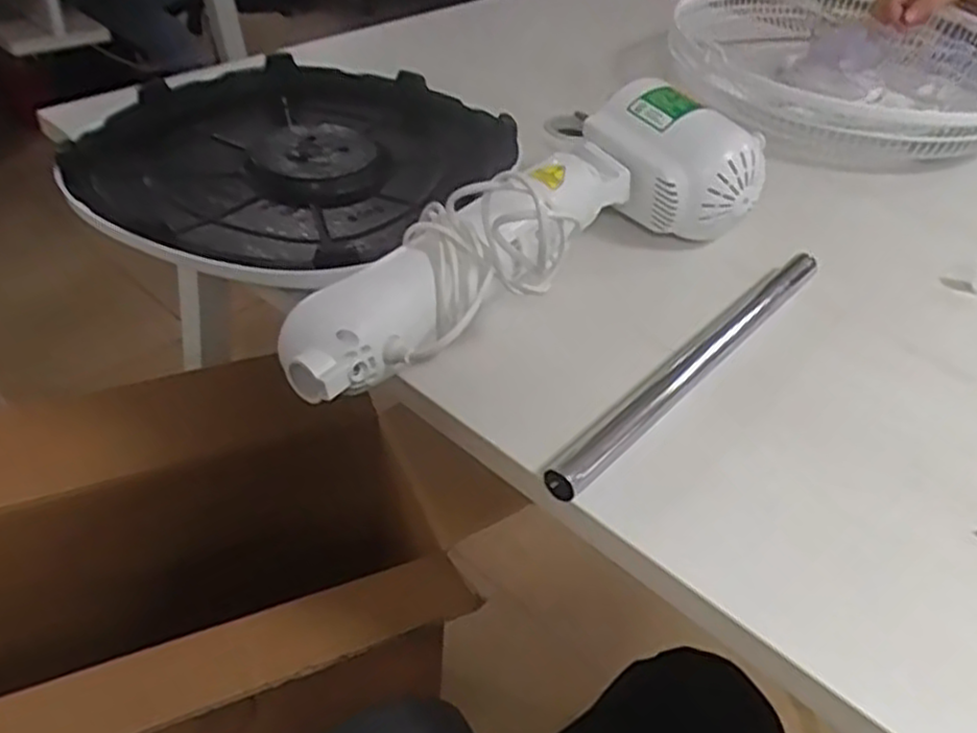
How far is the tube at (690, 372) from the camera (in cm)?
59.6
